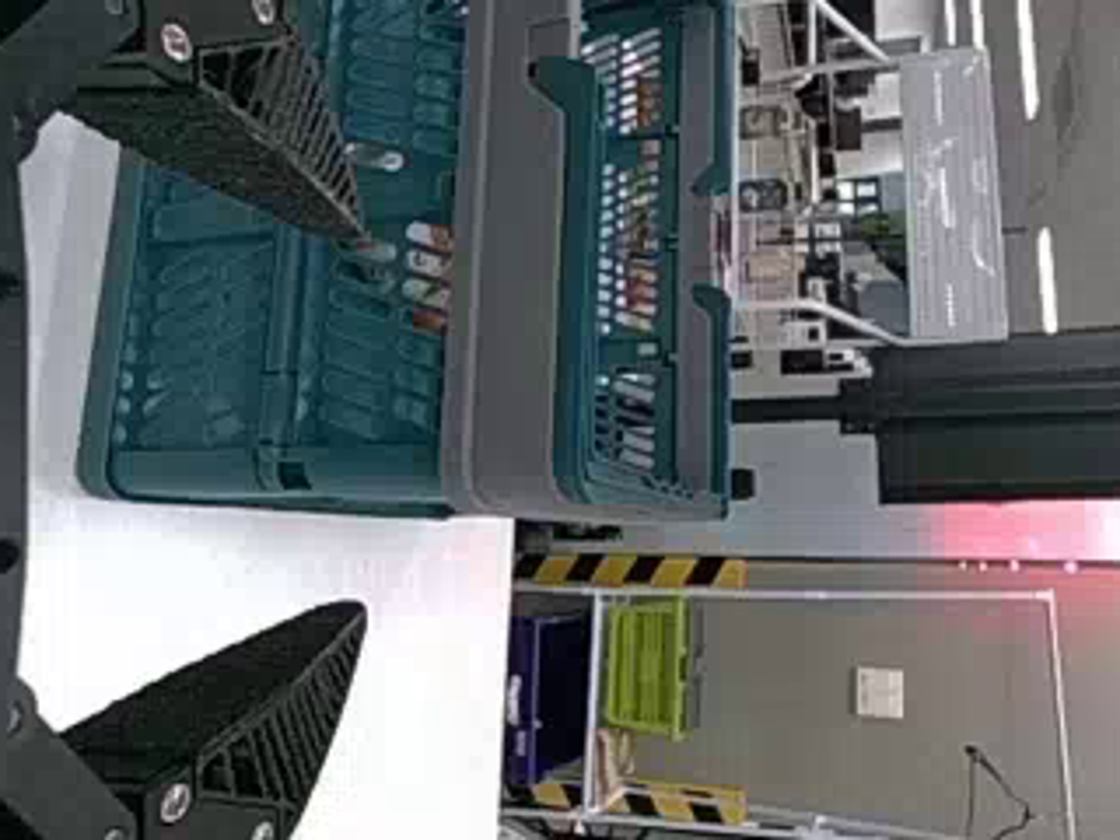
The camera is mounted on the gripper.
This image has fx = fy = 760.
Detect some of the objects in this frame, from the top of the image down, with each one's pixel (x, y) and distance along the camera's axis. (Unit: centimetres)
- white metal rack: [957, 274], 165.4 cm
- teal plastic crate: [243, 355], 33.8 cm
- lime green plastic crate: [649, 645], 190.7 cm
- dark blue plastic crate: [551, 656], 186.7 cm

